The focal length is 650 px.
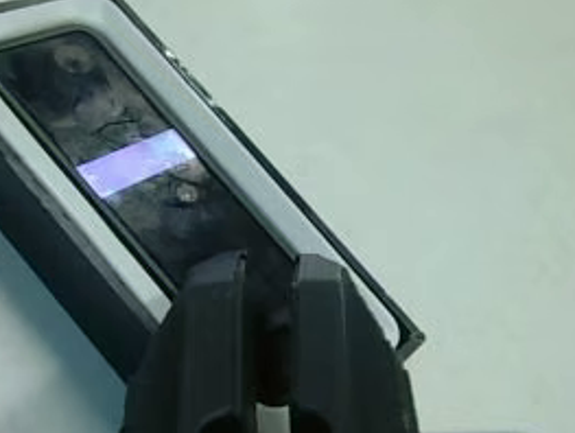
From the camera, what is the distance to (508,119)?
0.833ft

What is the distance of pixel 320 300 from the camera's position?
0.09m

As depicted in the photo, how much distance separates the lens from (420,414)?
0.15 meters

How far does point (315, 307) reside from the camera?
9.3 centimetres

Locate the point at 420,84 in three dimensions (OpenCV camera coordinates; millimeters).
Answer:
(47, -46, 239)

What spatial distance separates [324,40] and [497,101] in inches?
2.98

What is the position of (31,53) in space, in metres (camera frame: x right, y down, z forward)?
(-0.050, -0.031, 0.130)

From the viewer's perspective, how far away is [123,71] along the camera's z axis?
139 millimetres

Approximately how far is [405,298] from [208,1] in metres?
0.11

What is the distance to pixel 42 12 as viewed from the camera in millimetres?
138

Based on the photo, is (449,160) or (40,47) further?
(449,160)

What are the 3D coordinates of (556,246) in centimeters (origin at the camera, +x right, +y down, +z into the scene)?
(8.8, 1.0, 21.6)

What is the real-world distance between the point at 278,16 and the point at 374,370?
6.49 inches

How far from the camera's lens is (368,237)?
0.18 m

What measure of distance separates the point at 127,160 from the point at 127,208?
0.01m

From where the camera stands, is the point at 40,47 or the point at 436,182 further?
the point at 436,182

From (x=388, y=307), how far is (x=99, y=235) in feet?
0.19

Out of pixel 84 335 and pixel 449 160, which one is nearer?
pixel 84 335

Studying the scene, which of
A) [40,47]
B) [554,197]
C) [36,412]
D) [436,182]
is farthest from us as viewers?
[554,197]

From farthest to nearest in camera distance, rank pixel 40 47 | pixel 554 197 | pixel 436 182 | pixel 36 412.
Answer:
1. pixel 554 197
2. pixel 436 182
3. pixel 40 47
4. pixel 36 412

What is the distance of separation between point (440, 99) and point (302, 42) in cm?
5.5

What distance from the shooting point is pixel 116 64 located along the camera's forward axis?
13.9cm

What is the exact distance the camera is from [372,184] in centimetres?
19.2
